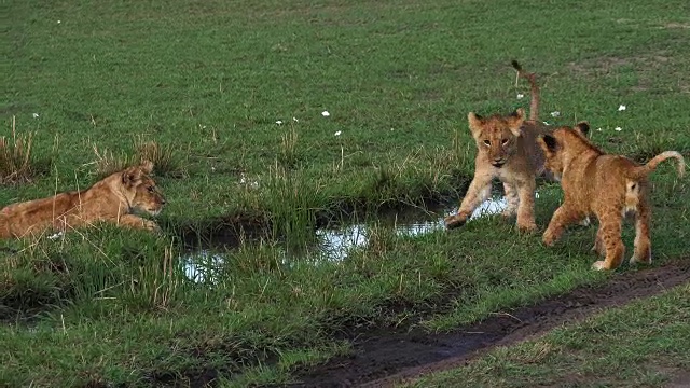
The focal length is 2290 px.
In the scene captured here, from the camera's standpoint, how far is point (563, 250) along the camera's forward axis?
1588cm

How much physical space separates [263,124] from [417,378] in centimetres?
1344

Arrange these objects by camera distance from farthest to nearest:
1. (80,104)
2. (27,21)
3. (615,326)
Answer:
(27,21) → (80,104) → (615,326)

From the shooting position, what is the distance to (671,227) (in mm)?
16578

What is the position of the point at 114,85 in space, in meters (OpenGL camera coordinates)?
(-3.04, 1.43, -30.22)

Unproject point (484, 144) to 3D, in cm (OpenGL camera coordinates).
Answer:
(104, 37, -1711)

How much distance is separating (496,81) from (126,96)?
15.3 feet

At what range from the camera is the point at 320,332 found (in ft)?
43.5

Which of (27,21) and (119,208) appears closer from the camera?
(119,208)

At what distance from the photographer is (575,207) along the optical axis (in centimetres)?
1566

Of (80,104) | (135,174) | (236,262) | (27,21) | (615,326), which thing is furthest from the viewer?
(27,21)

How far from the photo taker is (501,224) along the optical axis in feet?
56.2

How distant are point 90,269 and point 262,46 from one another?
2084 centimetres

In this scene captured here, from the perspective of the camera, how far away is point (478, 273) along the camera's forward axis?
15.0 m

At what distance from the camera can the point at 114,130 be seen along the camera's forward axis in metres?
24.5

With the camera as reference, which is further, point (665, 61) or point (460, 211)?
point (665, 61)

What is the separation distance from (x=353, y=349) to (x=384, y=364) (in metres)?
0.46

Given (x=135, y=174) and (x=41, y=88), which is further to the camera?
(x=41, y=88)

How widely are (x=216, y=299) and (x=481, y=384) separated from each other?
3.32 m

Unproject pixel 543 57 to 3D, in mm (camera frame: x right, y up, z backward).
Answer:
(2749, 1885, -31594)

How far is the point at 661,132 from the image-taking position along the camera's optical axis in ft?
72.6

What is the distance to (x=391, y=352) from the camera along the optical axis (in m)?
12.9

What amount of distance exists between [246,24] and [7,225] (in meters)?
24.0
